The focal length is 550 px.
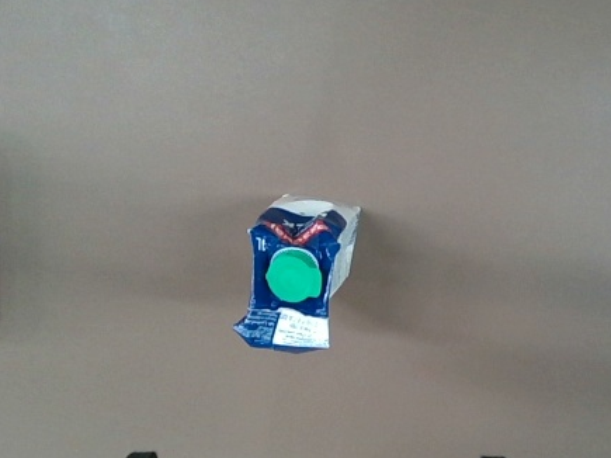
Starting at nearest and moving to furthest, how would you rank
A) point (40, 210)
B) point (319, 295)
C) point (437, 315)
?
1. point (319, 295)
2. point (437, 315)
3. point (40, 210)

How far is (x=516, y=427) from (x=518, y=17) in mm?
390

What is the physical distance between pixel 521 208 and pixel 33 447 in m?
0.580

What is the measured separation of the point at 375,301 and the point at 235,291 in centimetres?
14.0

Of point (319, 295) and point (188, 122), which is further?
point (188, 122)

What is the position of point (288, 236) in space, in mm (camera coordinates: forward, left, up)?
(328, 9, -5)

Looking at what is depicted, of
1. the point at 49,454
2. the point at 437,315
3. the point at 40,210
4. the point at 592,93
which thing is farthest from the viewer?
the point at 49,454

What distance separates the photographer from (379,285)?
0.524m

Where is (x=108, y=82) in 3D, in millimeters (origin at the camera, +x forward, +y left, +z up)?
(533, 180, 135)

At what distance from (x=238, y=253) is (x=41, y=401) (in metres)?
0.279

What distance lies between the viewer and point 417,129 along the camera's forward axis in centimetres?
49.5

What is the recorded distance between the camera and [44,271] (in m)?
0.575

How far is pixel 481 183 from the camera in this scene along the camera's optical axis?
1.614 feet

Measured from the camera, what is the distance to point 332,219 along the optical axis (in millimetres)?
370

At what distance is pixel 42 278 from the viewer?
577mm

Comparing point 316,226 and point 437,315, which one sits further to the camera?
point 437,315

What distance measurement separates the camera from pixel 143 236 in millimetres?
554

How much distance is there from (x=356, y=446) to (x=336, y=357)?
102 millimetres

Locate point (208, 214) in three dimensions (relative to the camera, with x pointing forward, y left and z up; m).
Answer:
(0.540, 0.092, 0.013)

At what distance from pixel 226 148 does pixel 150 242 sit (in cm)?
12.2

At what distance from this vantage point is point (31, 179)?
56.0 cm

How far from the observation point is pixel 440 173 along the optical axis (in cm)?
49.7

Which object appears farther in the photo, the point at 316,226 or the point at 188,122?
the point at 188,122
